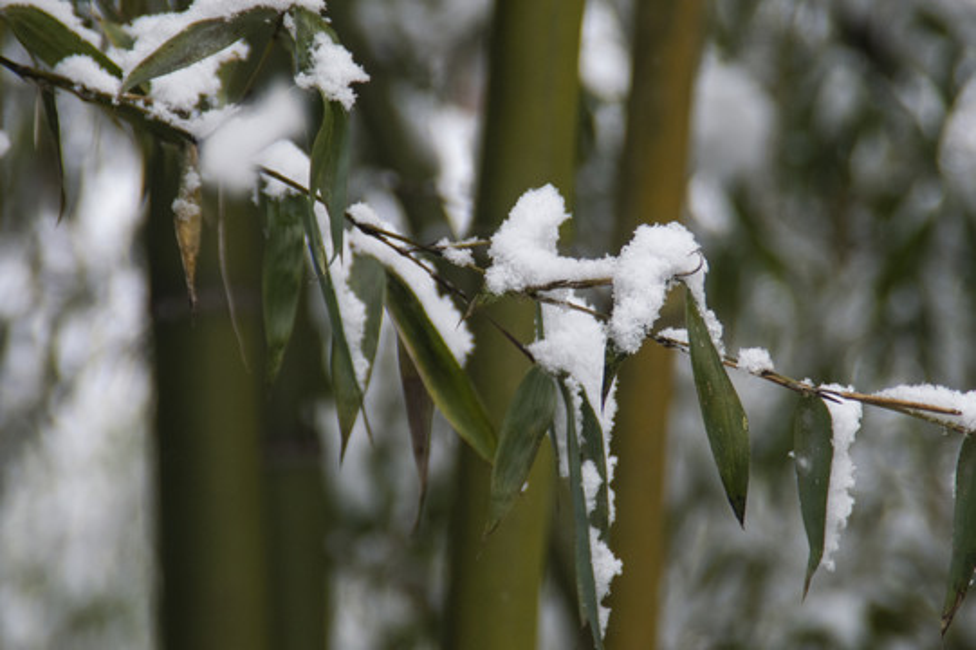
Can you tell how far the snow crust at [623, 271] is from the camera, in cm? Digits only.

53.0

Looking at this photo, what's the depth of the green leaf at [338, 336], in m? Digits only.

0.552

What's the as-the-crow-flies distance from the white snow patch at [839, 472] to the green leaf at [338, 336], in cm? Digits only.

19.7

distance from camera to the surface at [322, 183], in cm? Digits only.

53.3

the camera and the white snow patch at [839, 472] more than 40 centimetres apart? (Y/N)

Y.

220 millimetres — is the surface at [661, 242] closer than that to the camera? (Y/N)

N.

